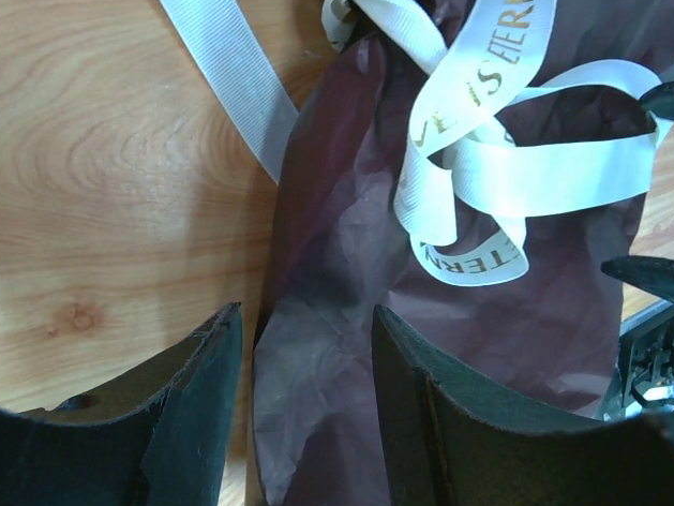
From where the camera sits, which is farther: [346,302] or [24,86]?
[346,302]

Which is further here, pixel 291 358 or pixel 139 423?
pixel 291 358

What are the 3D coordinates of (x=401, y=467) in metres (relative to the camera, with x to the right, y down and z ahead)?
(0.014, 0.047, 0.101)

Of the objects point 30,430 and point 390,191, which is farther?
point 390,191

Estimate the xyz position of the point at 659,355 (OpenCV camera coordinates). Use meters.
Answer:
(0.306, 0.097, 0.453)

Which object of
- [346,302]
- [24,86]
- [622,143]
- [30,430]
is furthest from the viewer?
[622,143]

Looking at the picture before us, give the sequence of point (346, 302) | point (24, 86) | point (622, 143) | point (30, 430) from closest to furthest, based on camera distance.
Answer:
point (30, 430), point (24, 86), point (346, 302), point (622, 143)

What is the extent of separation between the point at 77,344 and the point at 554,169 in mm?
169

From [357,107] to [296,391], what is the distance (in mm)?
96

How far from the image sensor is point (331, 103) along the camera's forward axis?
0.140 metres

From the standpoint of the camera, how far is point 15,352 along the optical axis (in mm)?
133

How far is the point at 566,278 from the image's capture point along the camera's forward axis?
20.0cm

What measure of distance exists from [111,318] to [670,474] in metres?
0.152

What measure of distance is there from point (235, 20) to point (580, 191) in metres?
0.137

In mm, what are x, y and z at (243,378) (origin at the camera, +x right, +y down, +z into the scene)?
(-37, 50, 182)

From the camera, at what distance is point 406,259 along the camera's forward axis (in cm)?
17.5

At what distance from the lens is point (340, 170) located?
0.139m

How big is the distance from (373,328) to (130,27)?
117mm

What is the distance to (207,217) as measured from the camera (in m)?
0.163

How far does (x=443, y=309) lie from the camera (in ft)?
0.615

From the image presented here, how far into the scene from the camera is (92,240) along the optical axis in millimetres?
141

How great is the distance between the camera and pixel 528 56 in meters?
0.132

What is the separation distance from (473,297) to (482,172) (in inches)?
2.33
